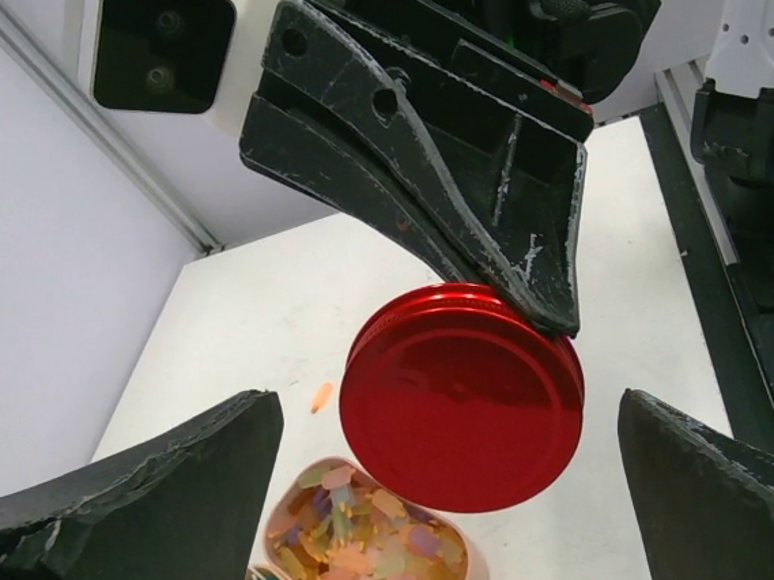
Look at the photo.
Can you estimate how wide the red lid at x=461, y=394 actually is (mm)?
About 63 mm across.
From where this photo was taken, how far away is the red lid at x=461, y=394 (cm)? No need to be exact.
15 cm or so.
